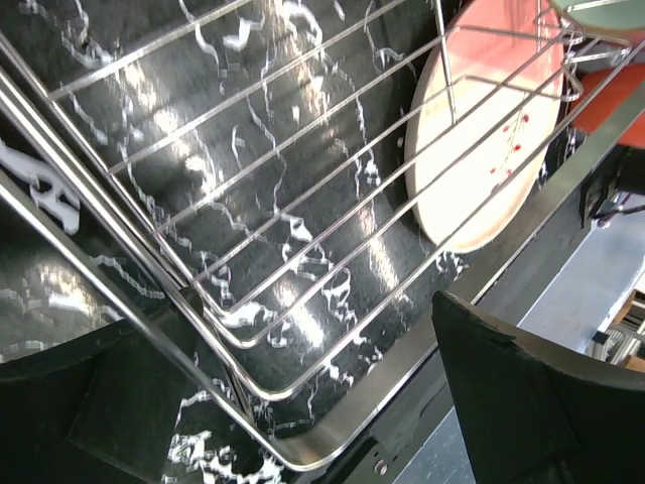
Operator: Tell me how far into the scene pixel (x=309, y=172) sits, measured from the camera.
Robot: 23.5 cm
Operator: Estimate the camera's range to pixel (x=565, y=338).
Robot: 71.6 cm
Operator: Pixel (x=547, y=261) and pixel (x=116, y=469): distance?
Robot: 55.5 cm
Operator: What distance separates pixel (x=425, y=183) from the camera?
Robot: 29.1 cm
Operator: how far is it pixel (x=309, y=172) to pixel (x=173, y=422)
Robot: 15.6 cm
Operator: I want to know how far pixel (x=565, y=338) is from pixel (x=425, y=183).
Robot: 60.4 cm
